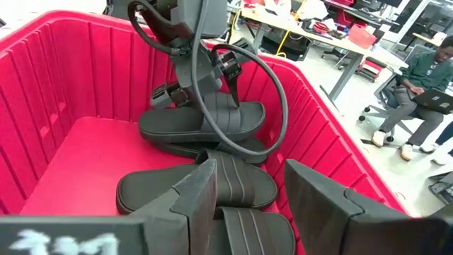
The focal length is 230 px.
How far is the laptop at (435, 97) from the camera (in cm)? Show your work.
Real span ≈ 18.1 cm
Opposite edges: (431, 109), (438, 90)
Span in the image = √((438 − 431)² + (109 − 90)²) = 20 px
Distance = focal length × real span / span in the image = 230 × 18.1 / 20 = 208.2 cm
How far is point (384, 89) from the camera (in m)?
2.552
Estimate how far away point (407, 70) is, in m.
2.407
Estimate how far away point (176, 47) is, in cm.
30.0
